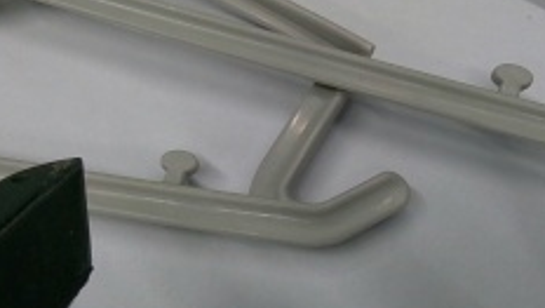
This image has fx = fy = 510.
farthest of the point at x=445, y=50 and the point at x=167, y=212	the point at x=445, y=50
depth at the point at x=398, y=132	14.7 centimeters
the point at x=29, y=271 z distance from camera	6.9 centimeters
